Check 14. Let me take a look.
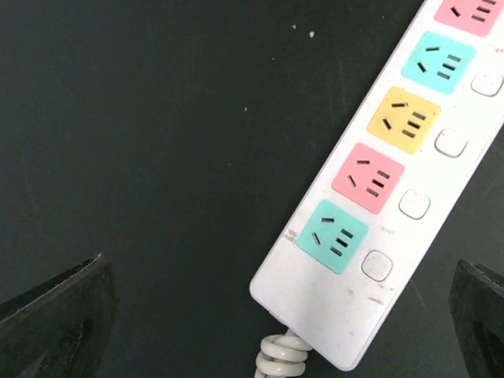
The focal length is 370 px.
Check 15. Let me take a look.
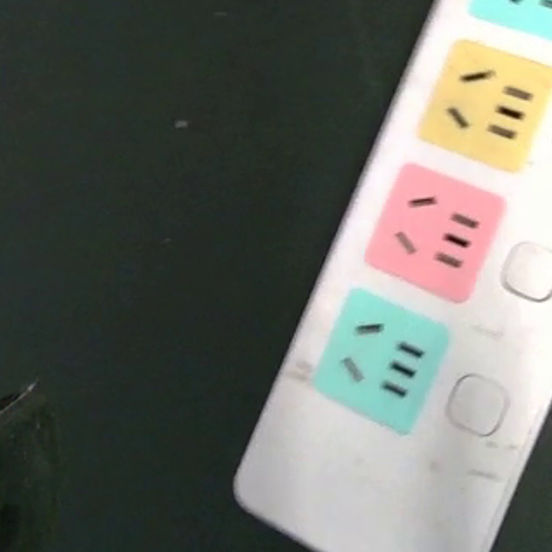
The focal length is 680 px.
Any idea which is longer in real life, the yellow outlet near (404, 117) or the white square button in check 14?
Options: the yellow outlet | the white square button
the yellow outlet
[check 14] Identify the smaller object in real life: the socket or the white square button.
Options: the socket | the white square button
the white square button
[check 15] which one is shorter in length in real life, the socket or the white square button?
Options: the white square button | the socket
the white square button
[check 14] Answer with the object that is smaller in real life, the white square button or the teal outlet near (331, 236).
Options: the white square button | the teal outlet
the white square button
